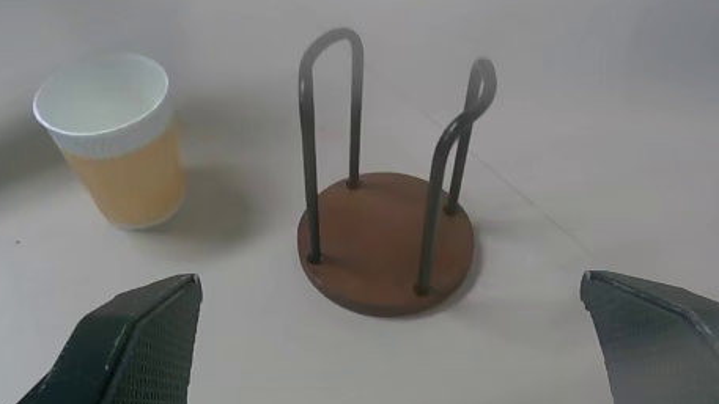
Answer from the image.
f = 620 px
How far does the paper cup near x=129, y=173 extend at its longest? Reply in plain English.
Measured end to end, the paper cup near x=129, y=173 is approximately 97 mm.
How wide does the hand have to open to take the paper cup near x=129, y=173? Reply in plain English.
The width across the paper cup near x=129, y=173 works out to 65 mm.
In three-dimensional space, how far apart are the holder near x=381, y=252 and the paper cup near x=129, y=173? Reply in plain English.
From the holder near x=381, y=252 to the paper cup near x=129, y=173 it is 146 mm.
